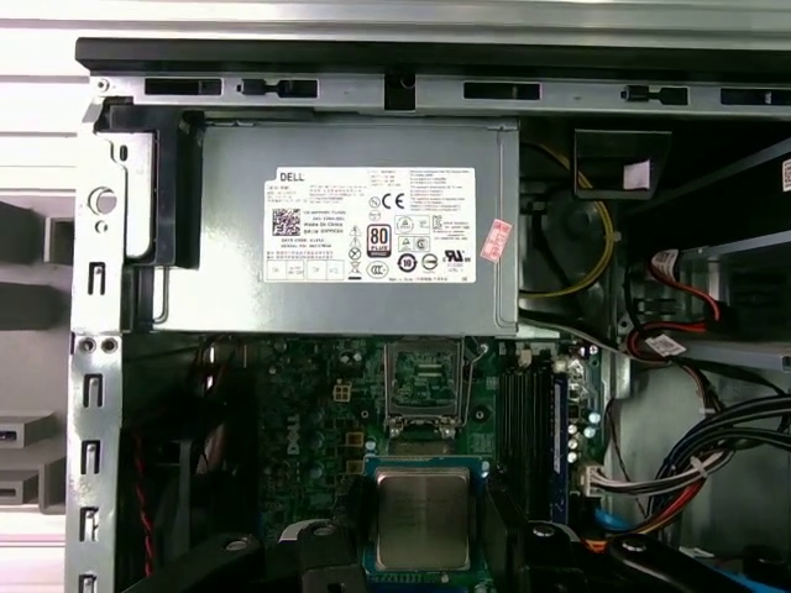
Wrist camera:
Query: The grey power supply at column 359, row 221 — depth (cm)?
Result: Roughly 17.9 cm from the viewpoint.
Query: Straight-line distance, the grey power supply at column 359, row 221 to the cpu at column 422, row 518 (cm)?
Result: My estimate is 10.3 cm.
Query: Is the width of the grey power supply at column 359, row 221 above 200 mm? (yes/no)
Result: no
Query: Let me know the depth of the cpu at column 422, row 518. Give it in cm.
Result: 15.4 cm, roughly.
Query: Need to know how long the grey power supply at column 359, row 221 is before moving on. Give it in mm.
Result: It measures roughly 115 mm.
